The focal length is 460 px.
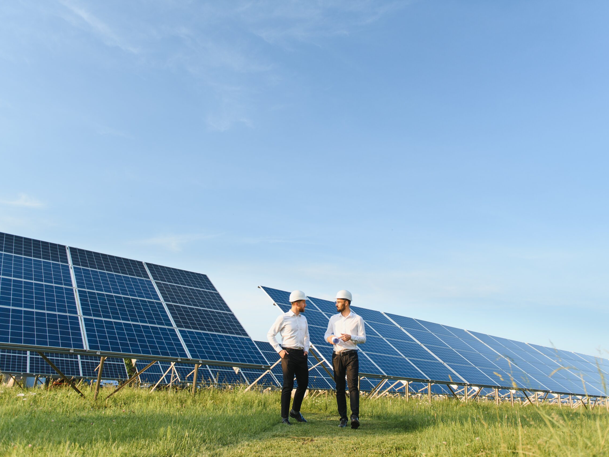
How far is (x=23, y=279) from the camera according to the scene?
38.3ft

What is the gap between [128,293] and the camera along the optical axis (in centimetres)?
1308

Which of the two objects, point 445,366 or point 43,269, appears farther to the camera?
point 445,366

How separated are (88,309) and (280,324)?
606 cm

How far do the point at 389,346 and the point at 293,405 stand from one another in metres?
10.1

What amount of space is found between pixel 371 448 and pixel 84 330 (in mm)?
7150

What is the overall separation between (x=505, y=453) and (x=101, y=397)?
22.3 feet

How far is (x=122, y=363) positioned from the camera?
711 inches

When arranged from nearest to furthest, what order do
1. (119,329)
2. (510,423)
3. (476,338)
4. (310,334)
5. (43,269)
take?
(510,423), (119,329), (43,269), (310,334), (476,338)

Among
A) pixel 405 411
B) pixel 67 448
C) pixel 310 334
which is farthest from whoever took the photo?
pixel 310 334

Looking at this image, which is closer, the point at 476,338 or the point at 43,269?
the point at 43,269

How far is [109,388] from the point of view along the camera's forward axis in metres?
9.66

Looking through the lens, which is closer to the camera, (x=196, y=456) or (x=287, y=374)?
(x=196, y=456)

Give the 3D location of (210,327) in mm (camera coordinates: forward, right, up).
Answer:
(12684, -2564, -2701)

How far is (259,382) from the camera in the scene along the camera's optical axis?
16.6 metres

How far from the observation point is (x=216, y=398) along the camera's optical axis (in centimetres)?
895

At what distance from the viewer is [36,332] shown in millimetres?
9176

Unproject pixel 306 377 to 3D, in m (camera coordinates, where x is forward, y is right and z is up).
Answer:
(7.60, 0.03, -2.46)

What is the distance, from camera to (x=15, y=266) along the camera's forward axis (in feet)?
40.3

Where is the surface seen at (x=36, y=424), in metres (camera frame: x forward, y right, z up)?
(5.89, -3.36, -2.45)

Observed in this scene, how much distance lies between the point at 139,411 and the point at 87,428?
1.49 m

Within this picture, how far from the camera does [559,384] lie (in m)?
20.6

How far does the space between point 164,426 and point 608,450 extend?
4.97 metres
